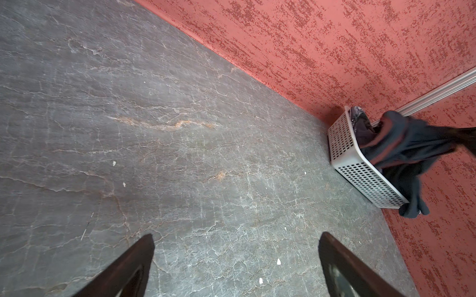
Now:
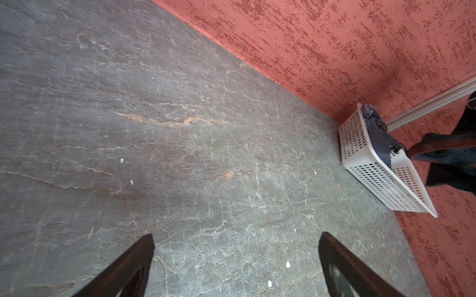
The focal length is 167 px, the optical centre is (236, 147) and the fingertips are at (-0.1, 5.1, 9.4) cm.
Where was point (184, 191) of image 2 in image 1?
[177, 193]
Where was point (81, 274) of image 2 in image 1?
[74, 275]
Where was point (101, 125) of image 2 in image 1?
[93, 128]
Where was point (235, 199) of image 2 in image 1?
[227, 200]
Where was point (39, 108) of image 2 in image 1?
[29, 112]
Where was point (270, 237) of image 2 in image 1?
[261, 236]
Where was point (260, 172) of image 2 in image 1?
[251, 173]
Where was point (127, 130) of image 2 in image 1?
[119, 133]
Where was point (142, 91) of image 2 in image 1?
[134, 95]
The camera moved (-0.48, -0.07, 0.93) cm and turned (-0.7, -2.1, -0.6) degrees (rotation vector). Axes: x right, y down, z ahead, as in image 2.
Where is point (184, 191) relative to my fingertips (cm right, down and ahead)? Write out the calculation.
Same point in image 1: (177, 193)
Lens distortion: small
Corrected for the turn = (177, 193) rotated by (0.7, 2.1, 0.6) degrees = (184, 190)
Shift in y = 190 - 191 = -1 px, too small to triangulate
Depth by eye: about 23.5 cm
Right of the camera: about -7.2 cm
Down from the camera: about 5.8 cm
From the fingertips = (right, down, depth) - fingertips = (-7.2, 5.8, 23.5) - (-0.1, 5.1, 9.4) = (-7.1, 0.7, 14.1) cm
Between the fingers? no
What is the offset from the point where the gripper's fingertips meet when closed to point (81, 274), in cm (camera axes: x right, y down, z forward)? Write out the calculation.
Same point in image 1: (74, 275)
Lens distortion: small
Corrected for the turn = (74, 275) rotated by (0.7, 2.1, 0.6) degrees = (86, 266)
Shift in y = 266 - 274 = -8 px, too small to triangulate
Depth by eye: about 15.2 cm
Right of the camera: about -14.1 cm
Down from the camera: about 10.9 cm
From the fingertips = (right, down, depth) - fingertips = (-14.1, 10.9, 15.2) - (-0.1, 5.1, 9.4) = (-14.0, 5.8, 5.8) cm
Between the fingers? no
